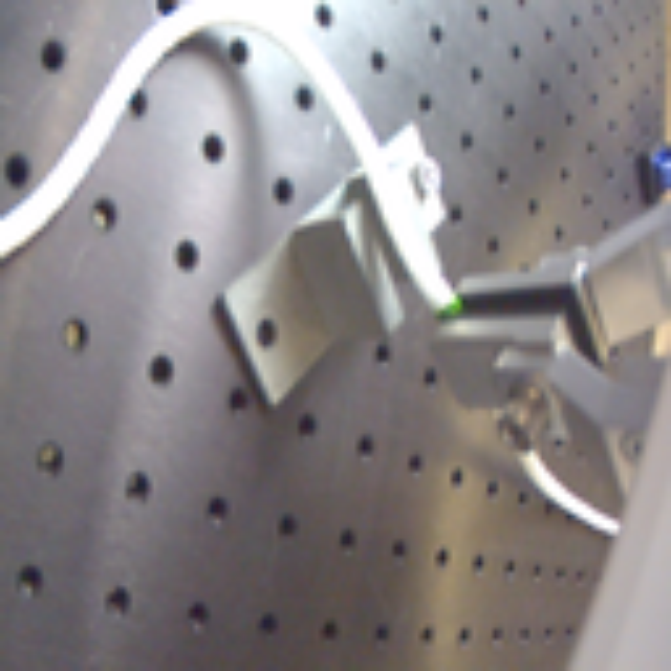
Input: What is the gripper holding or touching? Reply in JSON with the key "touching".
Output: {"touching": "white cable"}
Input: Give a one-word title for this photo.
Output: Workbench
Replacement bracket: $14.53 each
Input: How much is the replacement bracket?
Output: The replacement bracket costs $14.53.
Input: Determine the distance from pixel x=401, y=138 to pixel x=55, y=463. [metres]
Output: 0.14 meters
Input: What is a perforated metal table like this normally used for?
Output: It is normally used for bolting down equipment so that it stays in place.
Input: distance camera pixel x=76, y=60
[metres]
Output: 0.13 meters
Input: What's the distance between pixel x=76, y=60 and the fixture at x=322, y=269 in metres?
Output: 0.08 meters
